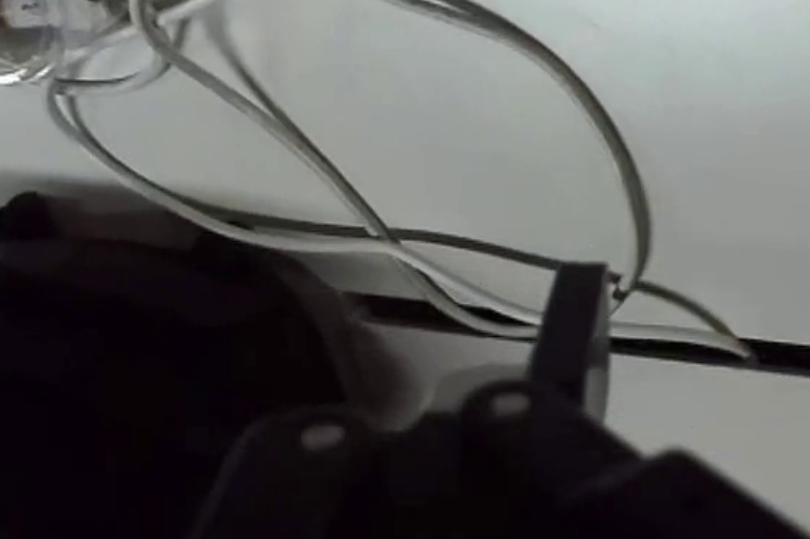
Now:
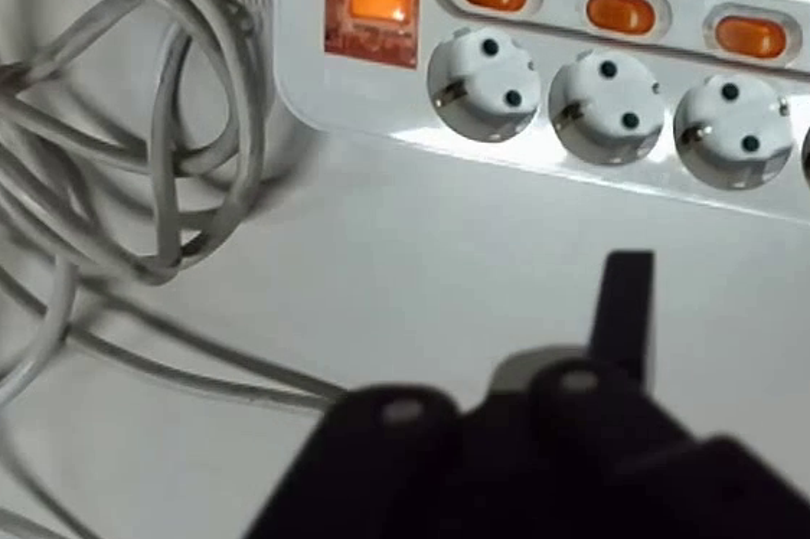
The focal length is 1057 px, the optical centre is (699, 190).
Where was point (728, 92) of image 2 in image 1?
out of view
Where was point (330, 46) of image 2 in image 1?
out of view
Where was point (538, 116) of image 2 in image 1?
out of view
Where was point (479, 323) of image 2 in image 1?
out of view
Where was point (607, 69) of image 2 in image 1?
out of view
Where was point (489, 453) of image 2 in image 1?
on the gripper
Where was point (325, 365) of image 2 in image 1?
out of view
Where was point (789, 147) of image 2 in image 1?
out of view
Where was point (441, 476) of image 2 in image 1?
on the gripper
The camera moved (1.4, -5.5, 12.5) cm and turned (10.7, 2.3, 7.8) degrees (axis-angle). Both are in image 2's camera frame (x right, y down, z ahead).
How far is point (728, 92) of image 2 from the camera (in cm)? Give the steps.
In image 1: out of view, so can't triangulate
Depth ≈ 35.0 cm
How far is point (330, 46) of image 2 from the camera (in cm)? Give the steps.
In image 1: out of view, so can't triangulate
Depth ≈ 35.1 cm
